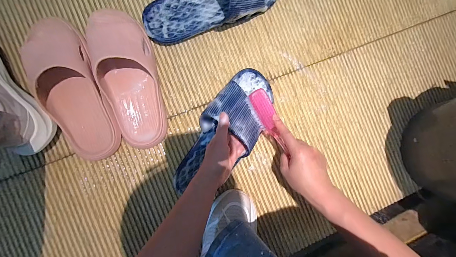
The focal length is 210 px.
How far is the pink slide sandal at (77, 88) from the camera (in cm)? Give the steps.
Edge pixels: (40, 19), (96, 160)
Real size ~ 26.4 cm
Size in the image = sqrt((96 - 40)**2 + (160 - 19)**2) = 152 px
Distance from the camera = focal length * real size / size in the image = 210 * 26.4 / 152 = 36.5 cm
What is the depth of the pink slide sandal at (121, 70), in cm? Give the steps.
Edge pixels: (110, 8), (144, 148)
Real size ~ 25.9 cm
Size in the image = sqrt((144 - 110)**2 + (148 - 8)**2) = 144 px
Distance from the camera = focal length * real size / size in the image = 210 * 25.9 / 144 = 37.8 cm
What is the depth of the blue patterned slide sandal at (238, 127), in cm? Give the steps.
Edge pixels: (243, 69), (180, 195)
Real size ~ 26.5 cm
Size in the image = sqrt((243 - 180)**2 + (195 - 69)**2) = 141 px
Distance from the camera = focal length * real size / size in the image = 210 * 26.5 / 141 = 39.5 cm
